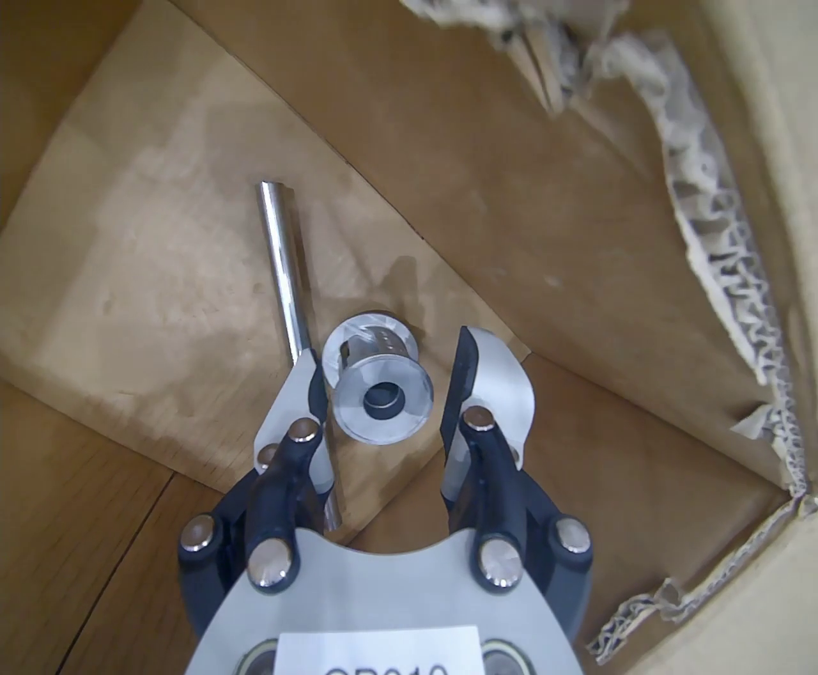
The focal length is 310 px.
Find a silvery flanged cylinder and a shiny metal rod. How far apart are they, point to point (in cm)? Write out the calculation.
Silvery flanged cylinder: pixel (376, 378), depth ~ 14.0 cm
Shiny metal rod: pixel (279, 232), depth ~ 15.8 cm
Gap across the image ~ 8.9 cm
Depth gap = 15.8 - 14.0 = 1.8 cm
Straight-line distance = sqrt(gap across the image**2 + depth gap**2) = sqrt(8.9**2 + 1.8**2) = 9.1 cm
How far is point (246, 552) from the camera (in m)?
0.06
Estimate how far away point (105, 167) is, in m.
0.14
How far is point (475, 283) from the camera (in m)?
0.19
